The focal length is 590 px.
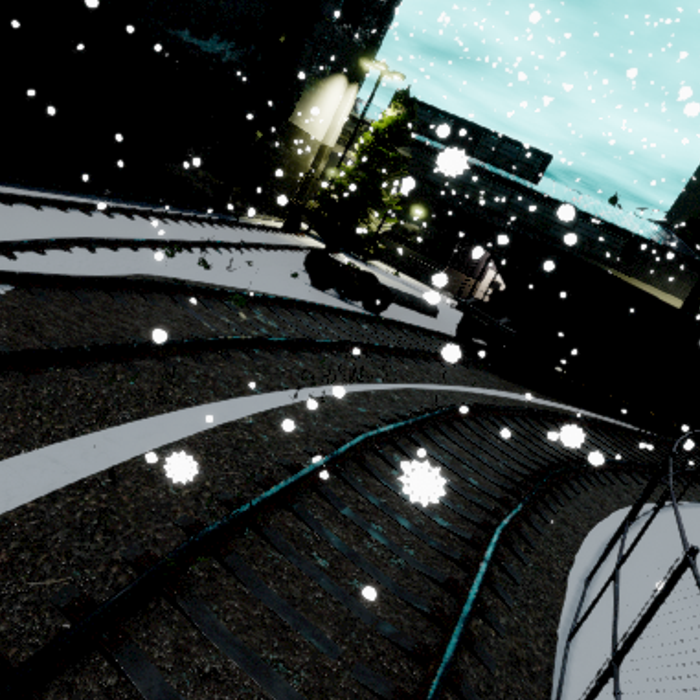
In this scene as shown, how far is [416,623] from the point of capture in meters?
5.88

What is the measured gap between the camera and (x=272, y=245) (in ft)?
71.1

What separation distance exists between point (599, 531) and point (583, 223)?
27380 millimetres

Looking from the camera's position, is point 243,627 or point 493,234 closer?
point 243,627

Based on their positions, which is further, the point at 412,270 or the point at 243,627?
the point at 412,270

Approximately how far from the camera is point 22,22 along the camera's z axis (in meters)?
11.9

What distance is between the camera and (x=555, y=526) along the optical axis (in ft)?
33.3

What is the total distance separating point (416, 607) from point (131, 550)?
2.83 metres

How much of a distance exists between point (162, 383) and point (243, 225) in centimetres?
1682

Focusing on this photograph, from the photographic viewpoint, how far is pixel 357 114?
119 feet

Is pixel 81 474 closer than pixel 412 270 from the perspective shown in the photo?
Yes

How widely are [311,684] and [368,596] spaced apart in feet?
2.40

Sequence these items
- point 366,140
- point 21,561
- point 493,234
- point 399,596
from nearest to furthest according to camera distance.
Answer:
point 21,561 → point 399,596 → point 366,140 → point 493,234

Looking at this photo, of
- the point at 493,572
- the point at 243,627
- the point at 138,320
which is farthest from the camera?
the point at 138,320

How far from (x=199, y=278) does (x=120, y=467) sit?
28.0 feet

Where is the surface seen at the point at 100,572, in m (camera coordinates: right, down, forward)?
(-1.87, 1.64, 4.39)

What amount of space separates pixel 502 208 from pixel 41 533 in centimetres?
3458

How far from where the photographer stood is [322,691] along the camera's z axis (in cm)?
458

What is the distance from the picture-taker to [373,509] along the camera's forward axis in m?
7.48

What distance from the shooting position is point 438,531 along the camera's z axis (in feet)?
25.6

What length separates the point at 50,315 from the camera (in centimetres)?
776

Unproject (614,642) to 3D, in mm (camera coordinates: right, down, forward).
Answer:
(2111, 2341, 5388)

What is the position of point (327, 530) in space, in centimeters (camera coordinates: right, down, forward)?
(-27, 189, 653)
